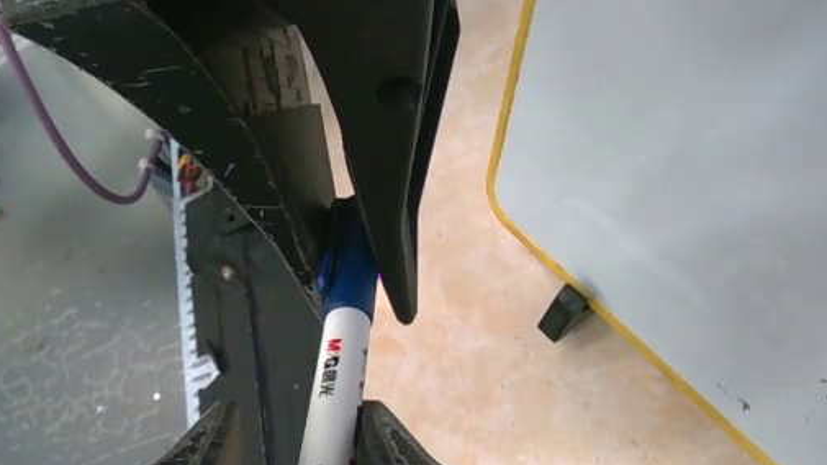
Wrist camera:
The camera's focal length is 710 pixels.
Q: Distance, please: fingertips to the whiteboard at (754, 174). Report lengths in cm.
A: 19
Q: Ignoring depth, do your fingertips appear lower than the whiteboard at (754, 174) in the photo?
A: yes
